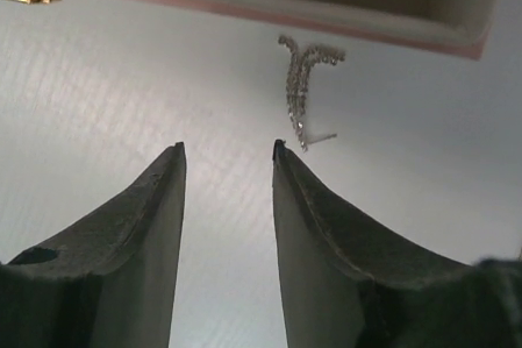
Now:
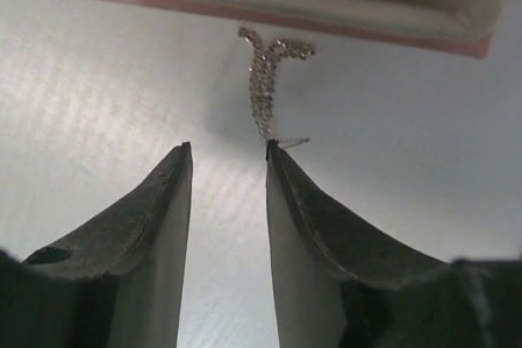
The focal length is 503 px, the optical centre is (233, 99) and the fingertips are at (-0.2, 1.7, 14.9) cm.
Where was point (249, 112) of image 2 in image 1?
[284, 109]
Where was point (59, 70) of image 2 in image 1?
[124, 68]
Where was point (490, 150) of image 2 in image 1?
[495, 149]
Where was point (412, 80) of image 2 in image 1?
[426, 85]
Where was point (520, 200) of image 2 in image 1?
out of view
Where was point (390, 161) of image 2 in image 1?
[405, 154]
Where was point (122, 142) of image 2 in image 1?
[174, 132]
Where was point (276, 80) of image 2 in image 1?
[309, 82]
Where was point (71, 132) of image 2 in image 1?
[130, 121]
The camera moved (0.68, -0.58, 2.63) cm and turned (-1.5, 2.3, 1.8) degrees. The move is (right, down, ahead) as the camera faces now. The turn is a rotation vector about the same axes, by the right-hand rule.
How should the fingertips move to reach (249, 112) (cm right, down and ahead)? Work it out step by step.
Match in image 1: (284, 109)
Lens distortion: small
Without the rotation = (284, 109) rotated by (1.5, -2.3, -1.8) degrees = (264, 95)
Shift in y = 95 - 112 = -17 px
Pixels from centre = 95 - 99 = -4 px
Depth = (focal length × move down - pixels from centre × move ahead) / shift = (503 × (-0.58) - (-4) × 2.63) / (-17) = (-291.74 - (-10.52)) / (-17) = -281.22 / (-17) = 16.5 cm
Right of the camera = (x - centre x) × depth / focal length = (249 - 233) × 16.5 / 503 = 0.5 cm
Down from the camera = (y - centre y) × depth / focal length = (112 - 99) × 16.5 / 503 = 0.4 cm
Offset = (right, down, depth) - fingertips = (0.5, 0.4, 16.5) - (-0.2, 1.7, 14.9) = (0.7, -1.3, 1.6) cm
Between the fingers? no
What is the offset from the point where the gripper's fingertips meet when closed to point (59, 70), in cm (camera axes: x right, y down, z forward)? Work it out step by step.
Match in image 1: (124, 68)
Lens distortion: small
Without the rotation = (124, 68) rotated by (1.5, -2.3, -1.8) degrees = (101, 58)
Shift in x = 101 - 59 = 42 px
Pixels from centre = 101 - 233 = -132 px
Depth = (focal length × move right - pixels from centre × move ahead) / shift = (503 × 0.68 - (-132) × 2.63) / 42 = (342.04 - (-347.16)) / 42 = 689.2 / 42 = 16.4 cm
Right of the camera = (x - centre x) × depth / focal length = (59 - 233) × 16.4 / 503 = -5.7 cm
Down from the camera = (y - centre y) × depth / focal length = (70 - 99) × 16.4 / 503 = -0.9 cm
Offset = (right, down, depth) - fingertips = (-5.7, -0.9, 16.4) - (-0.2, 1.7, 14.9) = (-5.5, -2.6, 1.5) cm
Between the fingers? no
